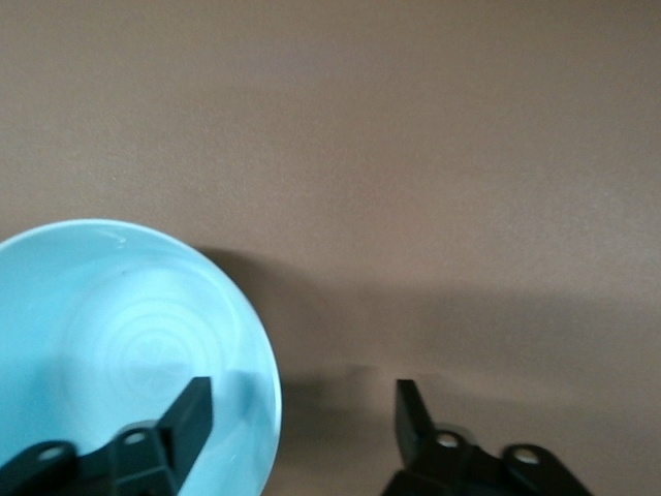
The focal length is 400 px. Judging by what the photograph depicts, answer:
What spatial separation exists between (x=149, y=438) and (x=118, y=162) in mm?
117

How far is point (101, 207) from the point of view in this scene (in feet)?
0.56

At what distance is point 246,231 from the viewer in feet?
0.56

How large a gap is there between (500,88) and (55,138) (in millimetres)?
194

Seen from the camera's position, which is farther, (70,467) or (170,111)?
(170,111)

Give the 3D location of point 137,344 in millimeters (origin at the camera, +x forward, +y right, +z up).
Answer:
(166, -82, -40)

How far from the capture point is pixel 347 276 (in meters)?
0.17

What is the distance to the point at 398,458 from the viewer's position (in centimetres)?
17.0

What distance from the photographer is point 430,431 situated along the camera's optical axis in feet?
0.38

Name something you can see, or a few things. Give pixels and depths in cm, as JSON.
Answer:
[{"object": "blue bowl", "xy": [113, 341], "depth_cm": 16.6}]

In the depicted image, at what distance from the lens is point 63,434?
0.531 feet

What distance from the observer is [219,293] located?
0.530ft

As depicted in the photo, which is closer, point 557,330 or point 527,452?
point 527,452

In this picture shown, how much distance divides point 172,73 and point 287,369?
13.6 cm

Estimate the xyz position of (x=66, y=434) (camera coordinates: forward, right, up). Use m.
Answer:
(0.163, -0.109, -0.076)

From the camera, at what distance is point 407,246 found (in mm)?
170

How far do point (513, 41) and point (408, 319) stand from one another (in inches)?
5.01
